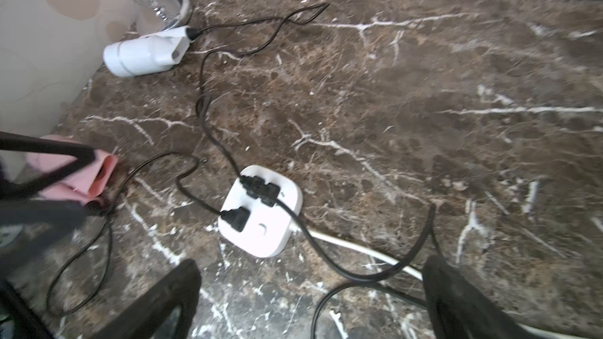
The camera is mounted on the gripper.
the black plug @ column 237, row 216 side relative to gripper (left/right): left
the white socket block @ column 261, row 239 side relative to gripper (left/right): left
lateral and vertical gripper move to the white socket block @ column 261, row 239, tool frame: left 6.2 cm, down 14.3 cm
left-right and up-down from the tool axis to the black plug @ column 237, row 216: left 9.6 cm, down 12.5 cm
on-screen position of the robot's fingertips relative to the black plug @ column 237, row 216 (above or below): below
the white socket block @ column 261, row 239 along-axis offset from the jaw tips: 14.3 cm
